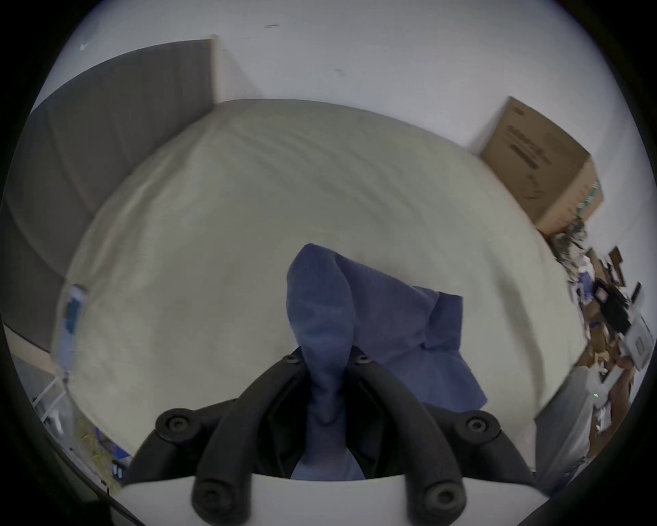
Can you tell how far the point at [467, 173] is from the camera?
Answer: around 59.1 cm
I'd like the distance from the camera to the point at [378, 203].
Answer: around 36.1 cm
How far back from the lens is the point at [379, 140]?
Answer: around 56.1 cm
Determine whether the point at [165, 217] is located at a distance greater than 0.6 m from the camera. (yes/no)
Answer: no
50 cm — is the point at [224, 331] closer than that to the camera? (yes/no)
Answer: yes
